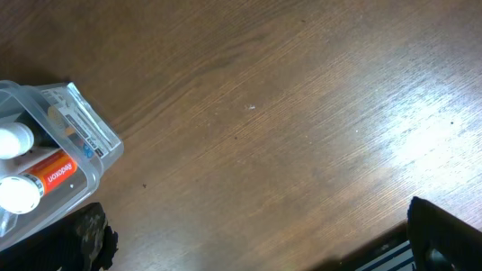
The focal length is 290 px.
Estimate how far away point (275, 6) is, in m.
0.332
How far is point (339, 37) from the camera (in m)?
0.339
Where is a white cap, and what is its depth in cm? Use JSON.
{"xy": [9, 140], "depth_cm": 25.2}
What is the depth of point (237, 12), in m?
0.334
